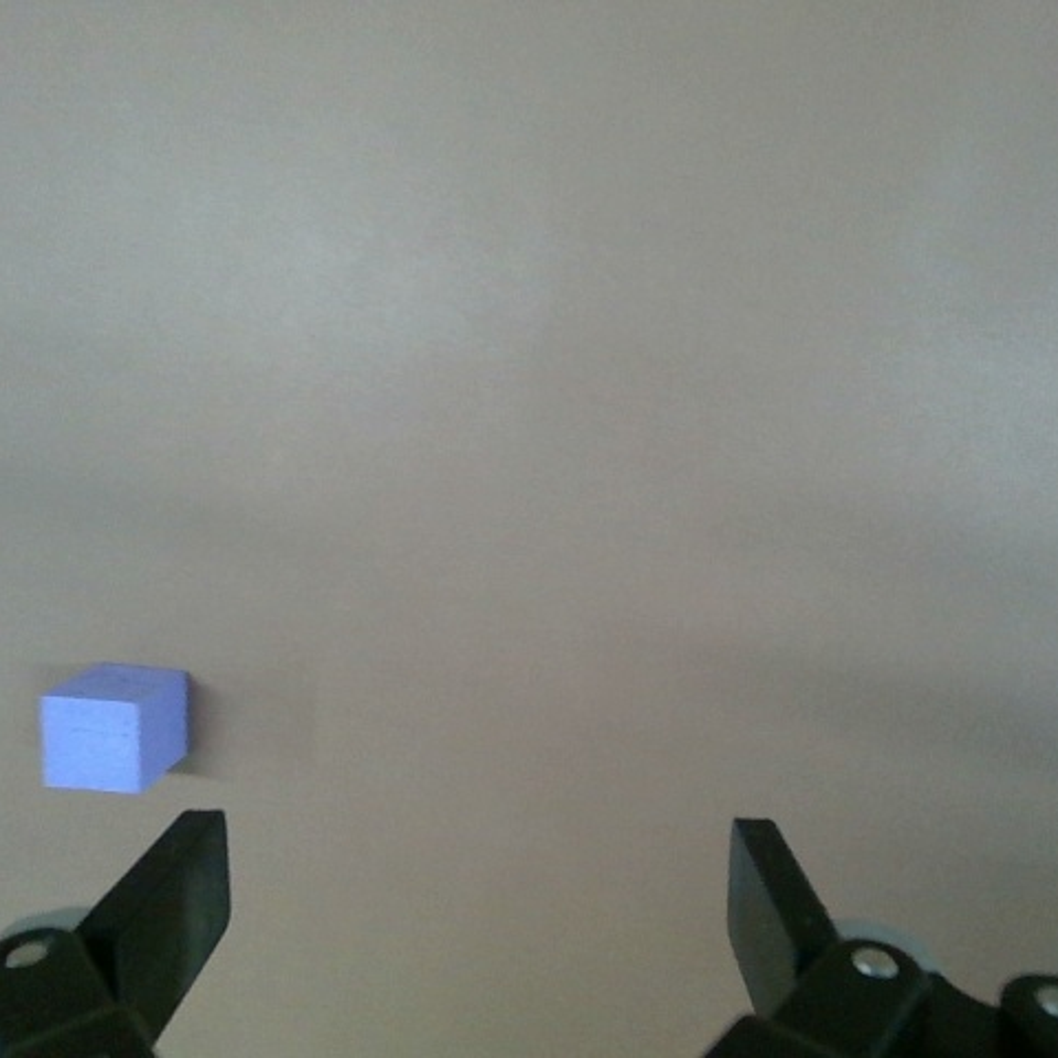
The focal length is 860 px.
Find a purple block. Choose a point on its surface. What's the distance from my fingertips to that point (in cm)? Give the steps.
Where the fingertips would meet: at (480, 861), depth ≈ 16.4 cm
Purple block: at (115, 730), depth ≈ 50.4 cm
Ahead = object depth - fingertip depth = 50.4 - 16.4 = 34.0 cm
Right of the fingertips ≈ -23.8 cm
Down from the fingertips ≈ 5.2 cm
Total distance = √(ahead² + right² + down²) = √(34.0² + (-23.8)² + 5.2²) = 41.8 cm
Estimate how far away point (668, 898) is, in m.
0.55
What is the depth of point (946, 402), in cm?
48.7
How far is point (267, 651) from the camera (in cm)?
55.1
